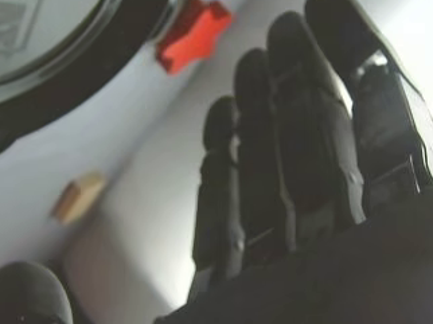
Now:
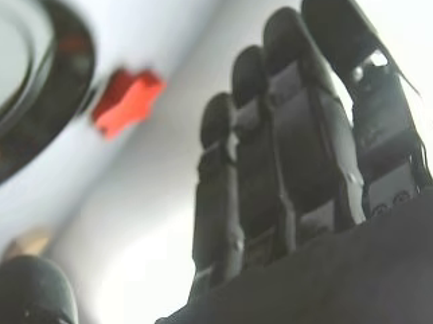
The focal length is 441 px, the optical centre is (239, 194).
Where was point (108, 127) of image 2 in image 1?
[172, 62]
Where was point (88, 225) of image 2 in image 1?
[141, 173]
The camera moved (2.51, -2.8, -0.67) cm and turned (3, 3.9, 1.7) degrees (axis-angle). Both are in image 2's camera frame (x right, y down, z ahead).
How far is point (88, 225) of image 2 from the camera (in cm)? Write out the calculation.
In image 1: (141, 173)
Lens distortion: small
Corrected for the turn = (141, 173) rotated by (-3, -3.9, -1.7) degrees = (109, 199)
Disparity in y = 199 - 225 = -26 px
Pixels from centre = 199 - 194 = 5 px
Depth = (focal length × move down - pixels from centre × move ahead) / disparity = (441 × (-2.8) - 5 × (-0.67)) / (-26) = (-1234.8 - (-3.35)) / (-26) = -1231.45 / (-26) = 47.4 cm
